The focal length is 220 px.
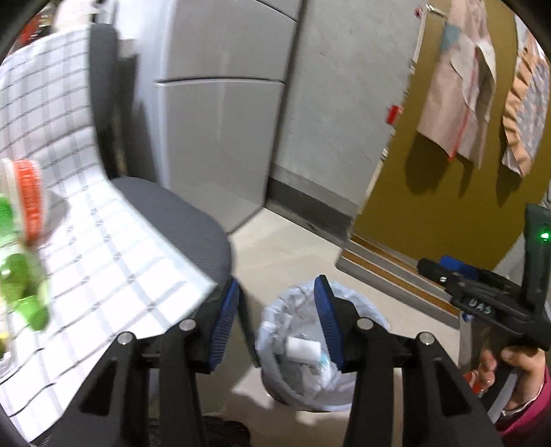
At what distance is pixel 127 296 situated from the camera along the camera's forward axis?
151 mm

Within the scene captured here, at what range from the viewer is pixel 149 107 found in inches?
15.58

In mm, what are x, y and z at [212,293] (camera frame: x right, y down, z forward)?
(-54, 61, 174)

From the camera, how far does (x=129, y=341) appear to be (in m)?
0.059

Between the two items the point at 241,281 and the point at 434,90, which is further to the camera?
the point at 241,281

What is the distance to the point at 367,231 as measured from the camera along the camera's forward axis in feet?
2.823

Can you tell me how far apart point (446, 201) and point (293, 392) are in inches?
30.63

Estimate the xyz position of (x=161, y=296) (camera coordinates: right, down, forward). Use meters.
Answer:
(-0.098, 0.062, 0.159)

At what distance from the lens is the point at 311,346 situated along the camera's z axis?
54.0cm

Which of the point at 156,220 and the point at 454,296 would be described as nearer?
the point at 454,296

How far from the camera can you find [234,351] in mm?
530

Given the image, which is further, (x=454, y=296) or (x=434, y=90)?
(x=434, y=90)

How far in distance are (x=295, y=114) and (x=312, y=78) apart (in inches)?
6.89

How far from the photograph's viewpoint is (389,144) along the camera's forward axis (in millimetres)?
640

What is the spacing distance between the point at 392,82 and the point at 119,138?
2.889ft

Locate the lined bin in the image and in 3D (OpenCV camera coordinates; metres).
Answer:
[304, 345], at (0.083, 0.347, 0.540)

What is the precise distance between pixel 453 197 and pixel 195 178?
86.9 centimetres

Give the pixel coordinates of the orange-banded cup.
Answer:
[26, 199]

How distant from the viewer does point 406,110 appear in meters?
0.546
